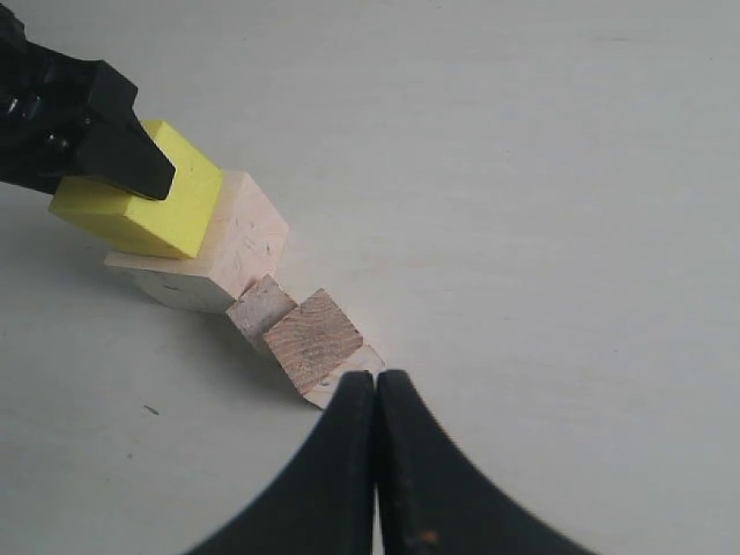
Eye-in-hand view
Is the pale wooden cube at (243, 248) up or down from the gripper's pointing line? Down.
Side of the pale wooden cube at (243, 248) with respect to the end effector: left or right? Left.
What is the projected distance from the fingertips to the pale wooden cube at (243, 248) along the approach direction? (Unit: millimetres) 260 millimetres.
